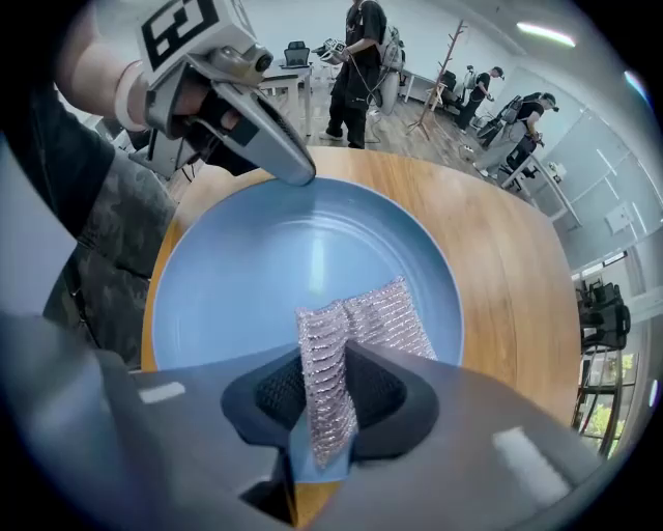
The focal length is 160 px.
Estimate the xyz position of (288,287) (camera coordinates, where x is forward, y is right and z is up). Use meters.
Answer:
(0.130, -0.038, -0.019)

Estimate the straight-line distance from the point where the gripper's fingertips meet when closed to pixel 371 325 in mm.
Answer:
40

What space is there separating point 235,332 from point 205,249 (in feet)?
0.255

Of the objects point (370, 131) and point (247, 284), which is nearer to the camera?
point (247, 284)

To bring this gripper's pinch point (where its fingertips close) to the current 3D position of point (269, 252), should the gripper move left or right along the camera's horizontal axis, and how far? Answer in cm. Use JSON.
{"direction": "left", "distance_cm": 5.1}

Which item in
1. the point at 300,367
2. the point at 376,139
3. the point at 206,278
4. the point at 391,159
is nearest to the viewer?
the point at 300,367

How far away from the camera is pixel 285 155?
0.095m

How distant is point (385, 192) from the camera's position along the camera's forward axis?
0.596ft

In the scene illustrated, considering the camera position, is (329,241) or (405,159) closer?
(329,241)

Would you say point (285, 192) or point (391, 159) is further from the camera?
point (391, 159)

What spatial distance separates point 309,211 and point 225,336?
0.438ft

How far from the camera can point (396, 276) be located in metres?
0.132

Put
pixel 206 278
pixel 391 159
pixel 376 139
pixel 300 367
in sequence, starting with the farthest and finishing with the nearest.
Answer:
pixel 376 139 > pixel 391 159 > pixel 206 278 > pixel 300 367

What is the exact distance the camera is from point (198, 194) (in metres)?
0.165

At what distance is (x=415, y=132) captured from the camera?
169.1cm

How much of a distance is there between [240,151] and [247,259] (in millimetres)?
88

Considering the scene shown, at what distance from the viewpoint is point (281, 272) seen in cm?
13.3

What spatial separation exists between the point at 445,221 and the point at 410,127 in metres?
2.760

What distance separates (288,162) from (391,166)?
0.176 metres

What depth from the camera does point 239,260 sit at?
12.9 centimetres

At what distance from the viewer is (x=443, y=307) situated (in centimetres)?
11.3

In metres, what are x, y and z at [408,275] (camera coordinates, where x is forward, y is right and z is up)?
(0.129, 0.066, -0.009)

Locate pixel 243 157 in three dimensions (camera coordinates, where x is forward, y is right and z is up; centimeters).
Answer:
(8.9, -6.3, 7.7)

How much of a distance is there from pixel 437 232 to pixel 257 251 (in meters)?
0.196

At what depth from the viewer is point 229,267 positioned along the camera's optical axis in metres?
0.125

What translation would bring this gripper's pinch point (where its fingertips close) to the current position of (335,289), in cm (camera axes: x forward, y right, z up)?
(2.4, 0.9, 3.2)

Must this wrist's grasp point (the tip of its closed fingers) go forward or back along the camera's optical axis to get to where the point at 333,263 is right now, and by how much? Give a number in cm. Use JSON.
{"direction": "forward", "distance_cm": 3.1}
